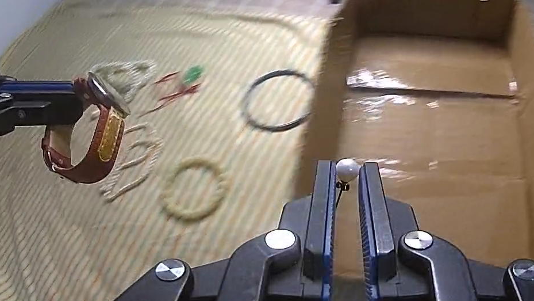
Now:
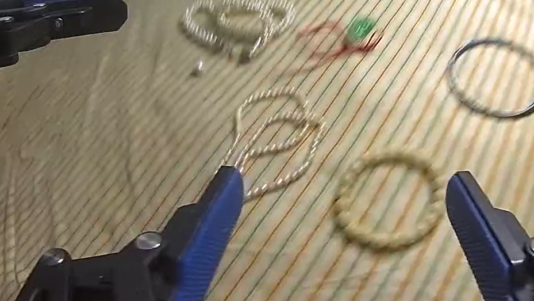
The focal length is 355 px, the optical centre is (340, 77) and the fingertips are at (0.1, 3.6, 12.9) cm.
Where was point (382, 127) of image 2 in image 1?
[194, 143]
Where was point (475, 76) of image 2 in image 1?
[262, 100]
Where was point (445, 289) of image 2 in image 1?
[221, 246]
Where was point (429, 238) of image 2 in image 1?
[214, 213]
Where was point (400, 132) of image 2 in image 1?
[203, 145]
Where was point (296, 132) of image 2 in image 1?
[146, 150]
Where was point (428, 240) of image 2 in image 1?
[214, 214]
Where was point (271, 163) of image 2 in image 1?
[132, 171]
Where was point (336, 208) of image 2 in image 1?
[162, 196]
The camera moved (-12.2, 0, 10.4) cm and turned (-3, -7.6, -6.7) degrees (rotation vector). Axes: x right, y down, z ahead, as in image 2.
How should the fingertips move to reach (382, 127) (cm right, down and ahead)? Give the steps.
Match in image 1: (194, 143)
Lens distortion: too large to triangulate
Estimated depth ≈ 21.3 cm
Right of the camera = (x - centre x) × depth / focal length = (382 - 340) × 21.3 / 355 = 2.5 cm
Down from the camera = (y - centre y) × depth / focal length = (127 - 77) × 21.3 / 355 = 3.0 cm
Offset = (right, down, depth) - fingertips = (2.5, 3.0, 21.3) - (0.1, 3.6, 12.9) = (2.4, -0.6, 8.4) cm
Between the fingers? no
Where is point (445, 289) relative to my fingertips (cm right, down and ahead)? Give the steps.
Match in image 1: (221, 246)
Lens distortion: too large to triangulate
Estimated depth ≈ 14.9 cm
Right of the camera ≈ 5.2 cm
Down from the camera ≈ 10.6 cm
Offset = (right, down, depth) - fingertips = (5.2, 10.6, 14.9) - (0.1, 3.6, 12.9) = (5.1, 7.0, 2.0) cm
Between the fingers? no
